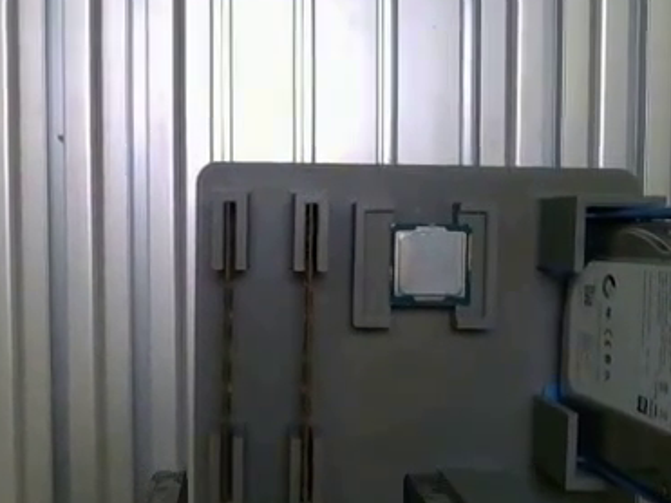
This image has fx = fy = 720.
1. Nearer to camera: point (585, 129), or point (670, 424)?
Point (670, 424)
2. i need the depth for point (378, 125)
Report lengths in centimetres.
Roughly 34.3cm
3. What's the distance between point (170, 413) and point (378, 125) (centimetres)?
Roughly 16.9cm
4. Checking: how far is point (60, 91) from my camera right now (centimetres)?
Roughly 32.7cm
5. Compute the depth of point (527, 424) in camera coordinates. Report lengths in centimetres.
Roughly 34.8cm
6. Tell me the distance from the viewpoint to point (170, 413). Report lengths in centimetres.
Roughly 33.5cm
7. Find the real distance, not the image one, between point (585, 129) and point (527, 424). Report lengths in centimetres.
Roughly 14.2cm
8. Checking: how far is point (259, 203) from my camera right now (centimetres)?
Roughly 33.0cm
